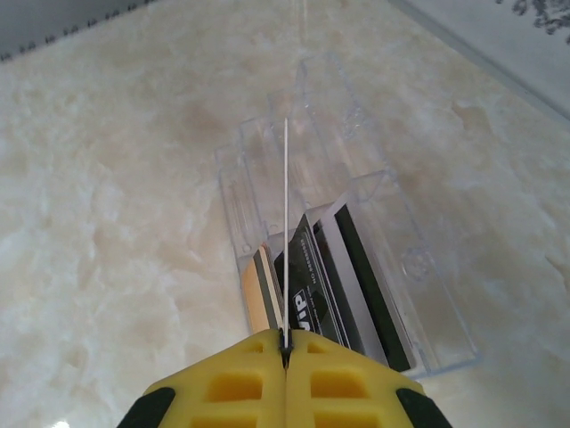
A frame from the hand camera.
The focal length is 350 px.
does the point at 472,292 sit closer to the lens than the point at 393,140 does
yes

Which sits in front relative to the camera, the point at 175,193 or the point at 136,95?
the point at 175,193

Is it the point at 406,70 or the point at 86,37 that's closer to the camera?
the point at 406,70

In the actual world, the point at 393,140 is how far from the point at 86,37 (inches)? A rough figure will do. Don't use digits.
fifteen inches

